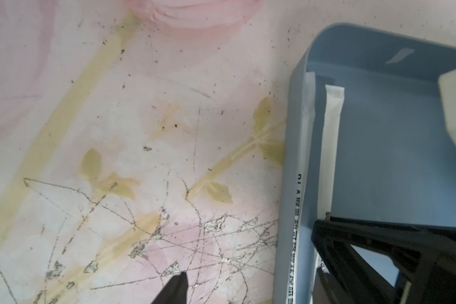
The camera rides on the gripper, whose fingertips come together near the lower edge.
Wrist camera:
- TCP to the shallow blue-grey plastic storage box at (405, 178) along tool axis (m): 0.103
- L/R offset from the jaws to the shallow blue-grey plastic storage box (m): right: 0.124
